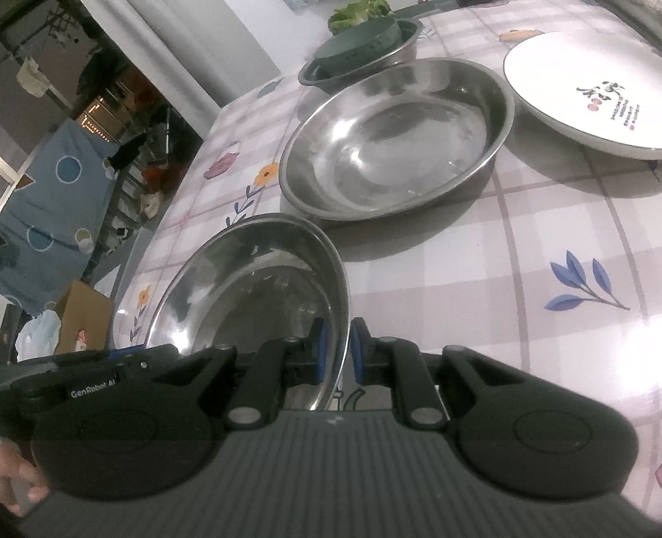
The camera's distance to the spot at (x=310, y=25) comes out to 177.3 centimeters.
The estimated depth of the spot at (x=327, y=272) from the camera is 16.2 centimeters.
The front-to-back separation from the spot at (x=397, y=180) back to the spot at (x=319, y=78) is 12.2 centimeters.
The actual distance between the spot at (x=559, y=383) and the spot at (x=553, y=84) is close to 23.4 centimeters.
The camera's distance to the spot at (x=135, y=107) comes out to 189.1 centimeters.
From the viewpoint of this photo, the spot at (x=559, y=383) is 10.9 centimeters away.
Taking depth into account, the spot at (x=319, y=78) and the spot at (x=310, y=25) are 199.9 centimeters apart.
